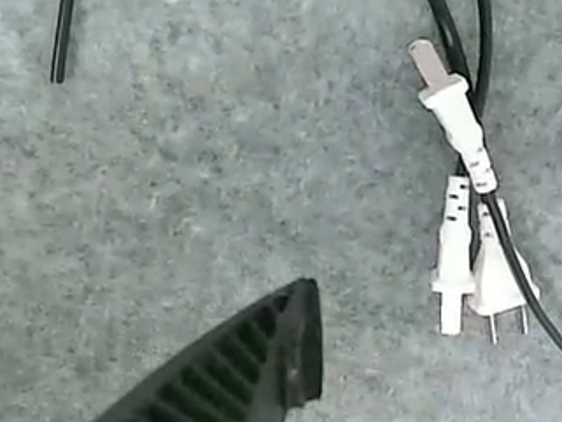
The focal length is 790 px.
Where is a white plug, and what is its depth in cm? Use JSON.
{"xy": [454, 281], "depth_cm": 26.2}
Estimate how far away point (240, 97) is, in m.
0.249
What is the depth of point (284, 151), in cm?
25.6
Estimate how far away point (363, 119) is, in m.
0.262
